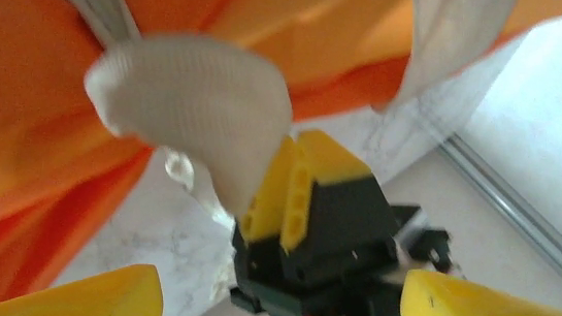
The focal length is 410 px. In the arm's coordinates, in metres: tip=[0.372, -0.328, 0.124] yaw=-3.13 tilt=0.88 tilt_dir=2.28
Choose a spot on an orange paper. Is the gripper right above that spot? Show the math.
Orange paper: pixel (33, 72)
Spot straight below the gripper: (172, 136)
Error right in the picture ≈ -0.016 m
Error up in the picture ≈ 0.040 m
Picture right, in the arm's axes = (cos(yaw), sin(yaw)) = (cos(-3.13), sin(-3.13)) = (-1.000, -0.012)
Picture up, in the arm's axes = (-sin(yaw), cos(yaw)) = (0.012, -1.000)
Move = error right × picture right + error up × picture up = -0.016 × (-1.000, -0.012) + 0.040 × (0.012, -1.000) = (0.016, -0.040) m
Target = tip + move = (0.372, -0.328) + (0.016, -0.040) = (0.388, -0.368) m
Length of the move = √(0.016² + (-0.040)²) = 0.043 m
Lined up (within 0.02 m)? 0.043 ≥ 0.02, so no
